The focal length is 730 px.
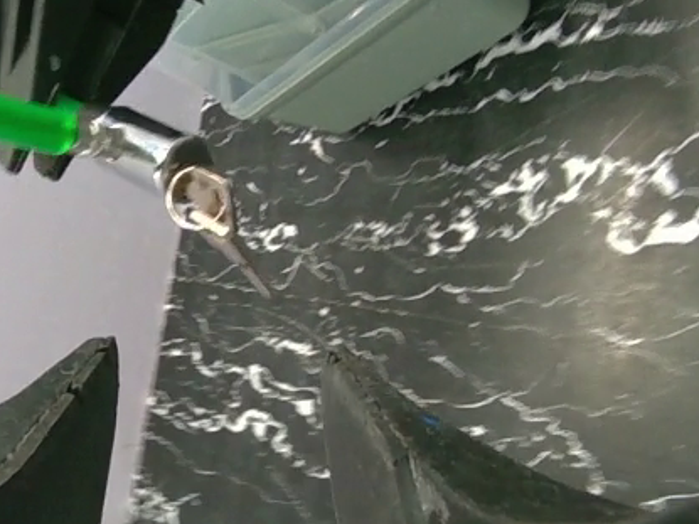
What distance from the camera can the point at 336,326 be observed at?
0.594 m

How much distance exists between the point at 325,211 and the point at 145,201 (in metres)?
0.248

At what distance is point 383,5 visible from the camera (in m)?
0.452

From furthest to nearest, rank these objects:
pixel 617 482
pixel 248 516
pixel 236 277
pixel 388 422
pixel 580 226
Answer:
pixel 236 277, pixel 248 516, pixel 580 226, pixel 617 482, pixel 388 422

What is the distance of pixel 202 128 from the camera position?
0.803 m

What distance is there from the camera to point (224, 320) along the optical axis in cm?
70.3

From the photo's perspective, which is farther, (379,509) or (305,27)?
(305,27)

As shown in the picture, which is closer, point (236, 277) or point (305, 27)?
point (305, 27)

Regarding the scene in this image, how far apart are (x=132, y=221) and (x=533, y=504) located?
0.738 m

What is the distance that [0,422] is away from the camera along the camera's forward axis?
9.3 centimetres

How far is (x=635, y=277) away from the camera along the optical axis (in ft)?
1.430

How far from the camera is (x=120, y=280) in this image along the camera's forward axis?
757 millimetres

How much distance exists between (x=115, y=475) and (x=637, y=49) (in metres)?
0.626

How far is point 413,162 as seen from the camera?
56.9 centimetres

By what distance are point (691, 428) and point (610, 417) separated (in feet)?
0.137

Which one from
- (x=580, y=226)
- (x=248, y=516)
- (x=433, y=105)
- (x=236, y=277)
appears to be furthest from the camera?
(x=236, y=277)

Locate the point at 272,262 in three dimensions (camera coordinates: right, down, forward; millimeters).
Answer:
(-73, 0, 670)

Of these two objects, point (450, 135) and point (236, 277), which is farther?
point (236, 277)

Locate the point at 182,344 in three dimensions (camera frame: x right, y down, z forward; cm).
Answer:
(-17.6, 8.7, 74.9)

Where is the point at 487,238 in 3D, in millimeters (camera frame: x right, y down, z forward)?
(89, -16, 508)

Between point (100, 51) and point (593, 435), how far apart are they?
336 millimetres

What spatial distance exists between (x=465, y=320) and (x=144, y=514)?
440 millimetres

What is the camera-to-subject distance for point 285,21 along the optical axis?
18.39 inches
